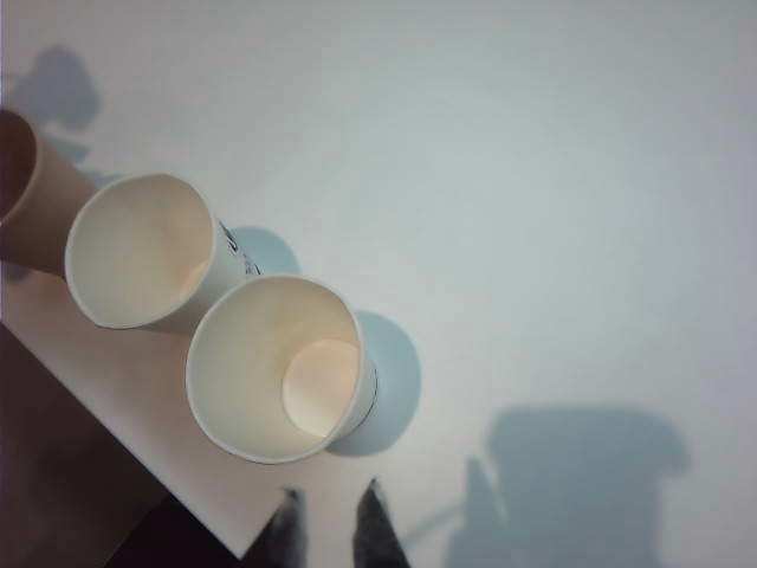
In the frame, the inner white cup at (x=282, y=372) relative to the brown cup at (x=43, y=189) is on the right.
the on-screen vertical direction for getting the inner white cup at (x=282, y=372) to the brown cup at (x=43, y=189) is up
